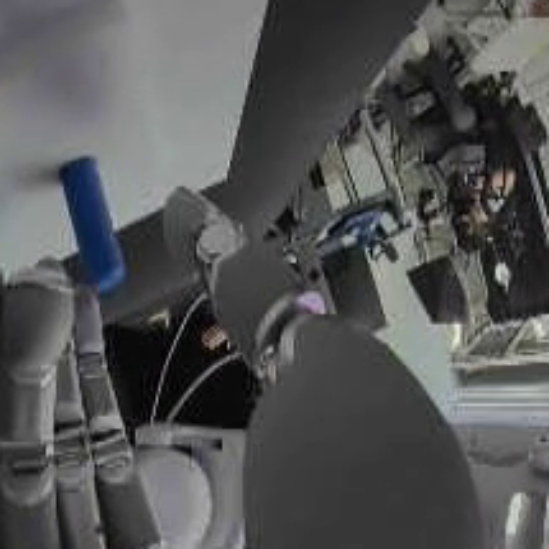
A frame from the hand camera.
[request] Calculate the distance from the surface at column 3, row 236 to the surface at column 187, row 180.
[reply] 11.3 centimetres
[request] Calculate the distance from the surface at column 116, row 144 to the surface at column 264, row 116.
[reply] 9.0 centimetres
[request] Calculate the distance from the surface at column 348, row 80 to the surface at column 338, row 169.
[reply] 123.4 centimetres
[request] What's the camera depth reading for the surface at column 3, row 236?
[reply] 13.2 centimetres
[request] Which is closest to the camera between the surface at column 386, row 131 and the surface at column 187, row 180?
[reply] the surface at column 187, row 180
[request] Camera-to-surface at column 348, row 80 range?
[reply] 20.2 centimetres
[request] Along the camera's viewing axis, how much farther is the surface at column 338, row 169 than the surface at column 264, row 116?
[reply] 119.7 centimetres
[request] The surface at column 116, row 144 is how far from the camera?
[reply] 13.6 centimetres
